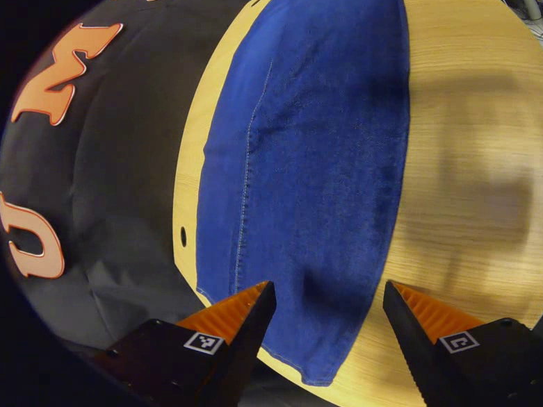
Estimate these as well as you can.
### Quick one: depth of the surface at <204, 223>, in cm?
It's about 39.6 cm away.

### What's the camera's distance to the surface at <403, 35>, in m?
Roughly 0.106 m.

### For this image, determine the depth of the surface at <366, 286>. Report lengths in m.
Depth: 0.142 m.

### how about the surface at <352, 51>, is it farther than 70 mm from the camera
yes

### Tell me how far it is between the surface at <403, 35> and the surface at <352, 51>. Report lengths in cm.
That's roughly 5.0 cm.

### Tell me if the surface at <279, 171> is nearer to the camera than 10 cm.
no

